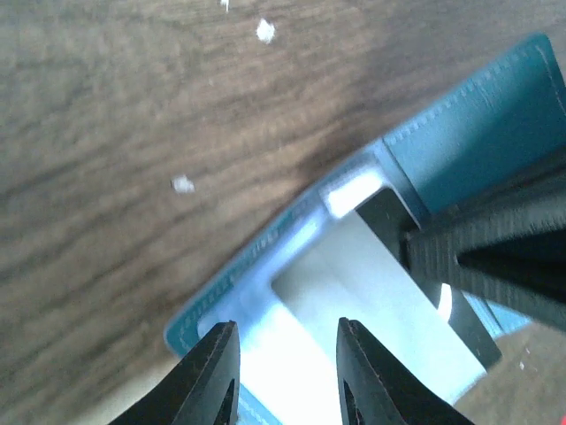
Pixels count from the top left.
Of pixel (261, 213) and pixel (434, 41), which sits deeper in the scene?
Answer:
Pixel (434, 41).
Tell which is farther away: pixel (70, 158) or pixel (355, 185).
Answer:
Pixel (355, 185).
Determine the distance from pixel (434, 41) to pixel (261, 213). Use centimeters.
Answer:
12.1 cm.
